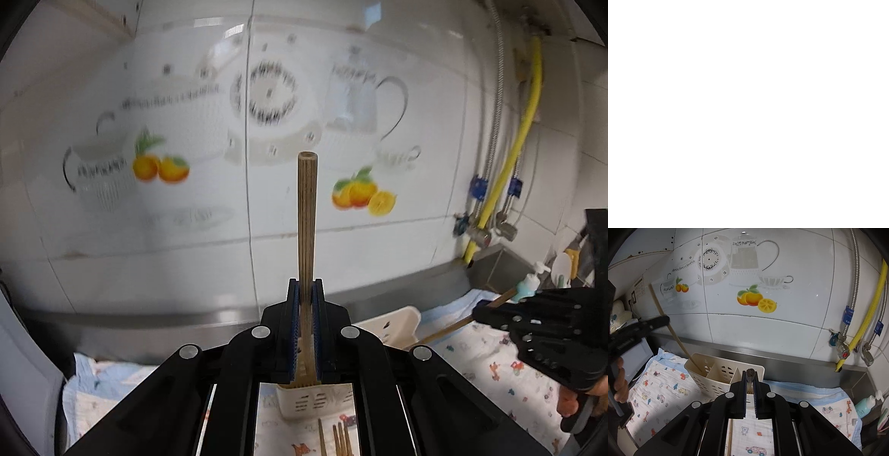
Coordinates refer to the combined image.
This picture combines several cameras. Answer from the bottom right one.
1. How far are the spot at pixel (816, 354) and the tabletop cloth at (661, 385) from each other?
About 0.597 meters
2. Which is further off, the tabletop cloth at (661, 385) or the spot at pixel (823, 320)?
The tabletop cloth at (661, 385)
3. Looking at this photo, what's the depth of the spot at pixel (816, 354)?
About 0.288 meters
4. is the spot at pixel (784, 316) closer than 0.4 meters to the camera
Yes
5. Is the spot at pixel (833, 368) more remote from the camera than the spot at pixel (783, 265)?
Yes
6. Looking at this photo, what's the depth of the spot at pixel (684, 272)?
About 0.226 meters
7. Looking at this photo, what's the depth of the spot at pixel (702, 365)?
About 0.295 meters
